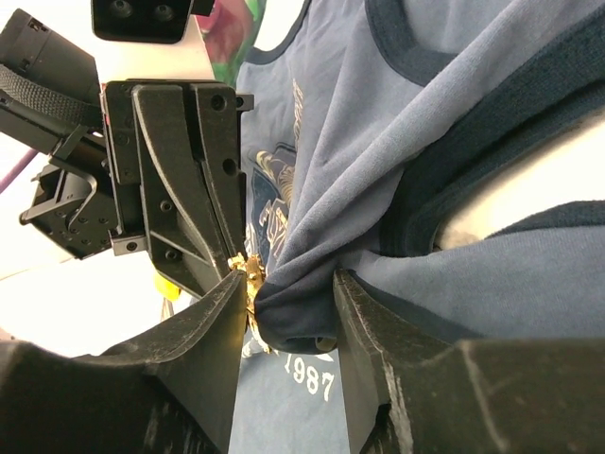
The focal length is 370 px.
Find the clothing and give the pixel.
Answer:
(378, 123)

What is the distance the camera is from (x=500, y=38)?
0.119 m

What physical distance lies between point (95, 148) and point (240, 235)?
0.164m

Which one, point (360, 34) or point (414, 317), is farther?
point (360, 34)

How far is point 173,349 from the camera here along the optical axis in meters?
0.073

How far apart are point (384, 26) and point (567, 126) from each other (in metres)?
0.111

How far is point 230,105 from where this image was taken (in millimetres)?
189

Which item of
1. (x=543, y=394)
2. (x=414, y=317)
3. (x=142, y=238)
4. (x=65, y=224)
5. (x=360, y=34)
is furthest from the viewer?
(x=65, y=224)

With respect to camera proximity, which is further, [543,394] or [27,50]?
[27,50]

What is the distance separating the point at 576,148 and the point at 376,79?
10.1 cm

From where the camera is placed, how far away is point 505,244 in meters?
0.098

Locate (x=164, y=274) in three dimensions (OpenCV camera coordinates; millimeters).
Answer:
(-78, 25, 206)

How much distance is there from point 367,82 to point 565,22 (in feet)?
0.286

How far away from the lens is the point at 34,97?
0.218 metres

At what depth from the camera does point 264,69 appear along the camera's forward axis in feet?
1.149

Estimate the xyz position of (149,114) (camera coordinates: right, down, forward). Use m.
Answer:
(-0.072, -0.053, 0.171)

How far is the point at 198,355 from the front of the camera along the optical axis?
7.8cm

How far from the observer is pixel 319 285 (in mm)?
147
